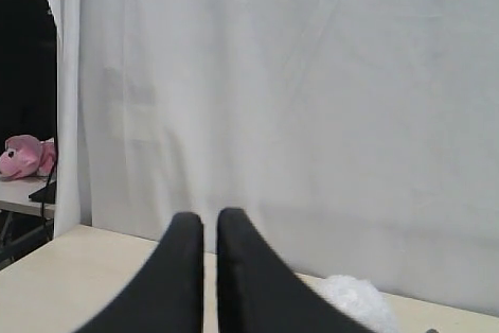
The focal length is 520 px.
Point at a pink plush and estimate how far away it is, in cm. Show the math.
Position in the image: (21, 157)
Edges: (25, 135), (25, 177)
Span in pixels = 177 - 135 = 42 px
True span ~ 13.2 cm
Depth = focal length * true span / span in pixels = 520 * 13.2 / 42 = 163.4 cm
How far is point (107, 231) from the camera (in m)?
1.139
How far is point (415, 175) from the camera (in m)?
0.794
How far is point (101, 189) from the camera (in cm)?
110.6
